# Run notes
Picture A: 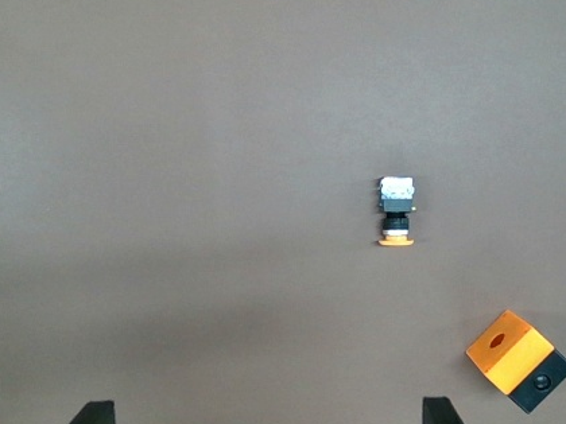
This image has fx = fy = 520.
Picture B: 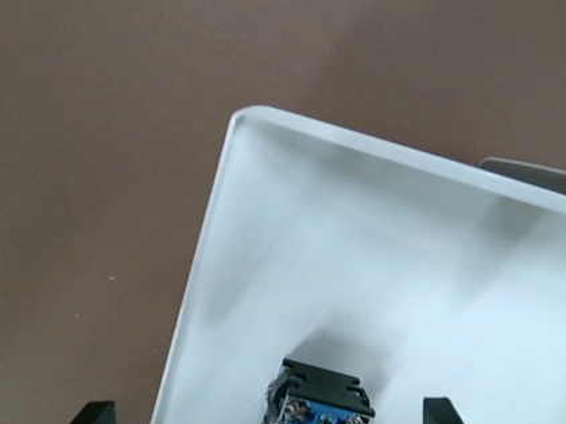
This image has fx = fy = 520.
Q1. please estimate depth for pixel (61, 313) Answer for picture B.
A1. 348 millimeters.

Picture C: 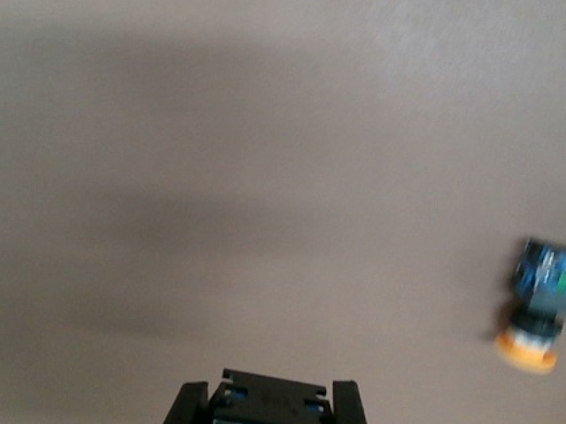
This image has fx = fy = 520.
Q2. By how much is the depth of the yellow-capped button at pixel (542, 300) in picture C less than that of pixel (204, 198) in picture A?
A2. 304 millimeters.

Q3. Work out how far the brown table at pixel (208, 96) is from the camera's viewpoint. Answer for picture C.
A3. 304 millimeters.

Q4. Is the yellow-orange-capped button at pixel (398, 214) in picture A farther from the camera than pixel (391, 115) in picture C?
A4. Yes.

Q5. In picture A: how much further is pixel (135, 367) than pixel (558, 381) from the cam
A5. 111 millimeters.

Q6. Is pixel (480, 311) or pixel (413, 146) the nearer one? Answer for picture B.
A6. Pixel (480, 311).

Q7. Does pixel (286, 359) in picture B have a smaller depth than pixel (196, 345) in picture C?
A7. Yes.

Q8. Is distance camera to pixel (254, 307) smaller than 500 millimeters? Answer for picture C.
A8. Yes.

